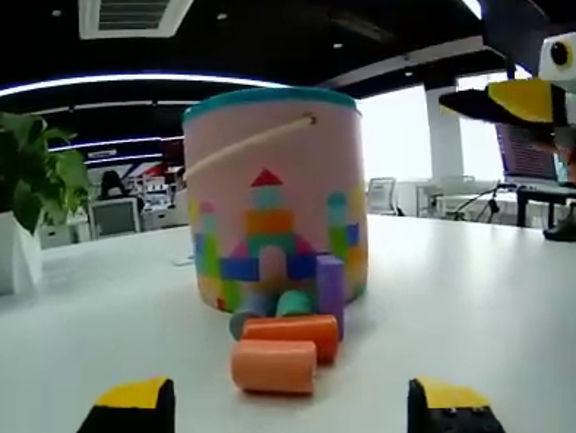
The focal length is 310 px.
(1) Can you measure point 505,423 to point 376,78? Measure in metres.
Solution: 5.54
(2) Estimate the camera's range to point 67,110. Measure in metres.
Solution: 4.15
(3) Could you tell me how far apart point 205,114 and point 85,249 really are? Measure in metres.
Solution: 0.67
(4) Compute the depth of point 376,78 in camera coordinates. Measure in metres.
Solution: 4.83
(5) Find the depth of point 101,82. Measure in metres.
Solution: 3.83
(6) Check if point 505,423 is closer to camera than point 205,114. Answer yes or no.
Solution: Yes.
